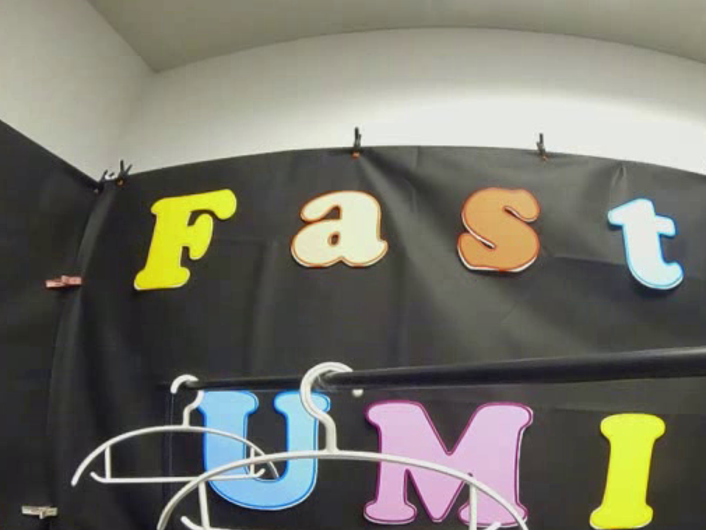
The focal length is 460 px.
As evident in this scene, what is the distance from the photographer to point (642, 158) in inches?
49.42

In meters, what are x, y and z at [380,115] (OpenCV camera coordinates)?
(0.078, -0.597, 1.482)

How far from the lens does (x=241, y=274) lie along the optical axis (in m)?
1.080

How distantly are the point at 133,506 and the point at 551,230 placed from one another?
4.299 feet

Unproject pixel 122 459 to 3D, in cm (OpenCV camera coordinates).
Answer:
(-60.0, 49.8, 91.4)

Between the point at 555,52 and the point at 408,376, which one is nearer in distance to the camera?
the point at 408,376

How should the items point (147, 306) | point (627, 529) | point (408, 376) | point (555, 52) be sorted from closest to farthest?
1. point (408, 376)
2. point (627, 529)
3. point (147, 306)
4. point (555, 52)

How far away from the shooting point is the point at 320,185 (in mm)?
1183

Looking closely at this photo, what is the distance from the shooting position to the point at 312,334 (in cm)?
100.1

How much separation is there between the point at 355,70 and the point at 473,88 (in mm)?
472

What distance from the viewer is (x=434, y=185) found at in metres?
1.163

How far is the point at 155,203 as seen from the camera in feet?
4.037

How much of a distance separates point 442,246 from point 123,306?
841mm

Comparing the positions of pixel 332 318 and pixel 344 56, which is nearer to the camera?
pixel 332 318

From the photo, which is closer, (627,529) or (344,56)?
(627,529)

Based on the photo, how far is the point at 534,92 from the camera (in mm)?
1460

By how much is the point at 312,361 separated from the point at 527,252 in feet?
1.947

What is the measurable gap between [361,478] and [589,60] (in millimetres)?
1966

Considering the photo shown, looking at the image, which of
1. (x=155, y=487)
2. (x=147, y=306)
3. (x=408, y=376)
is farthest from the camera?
(x=147, y=306)

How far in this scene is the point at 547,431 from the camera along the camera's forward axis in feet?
2.666

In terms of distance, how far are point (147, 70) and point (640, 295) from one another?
234.9 centimetres

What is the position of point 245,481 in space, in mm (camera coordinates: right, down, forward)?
(-251, 513, 844)

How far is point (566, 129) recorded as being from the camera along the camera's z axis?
52.97 inches
